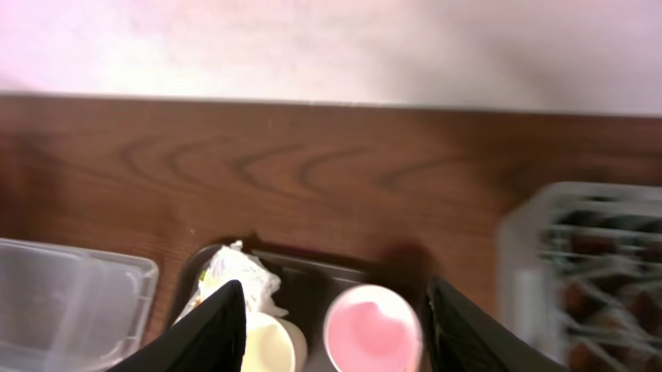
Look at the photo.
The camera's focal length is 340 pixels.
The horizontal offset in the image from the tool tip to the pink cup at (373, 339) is 38 mm right.
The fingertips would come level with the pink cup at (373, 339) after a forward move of 131 mm.
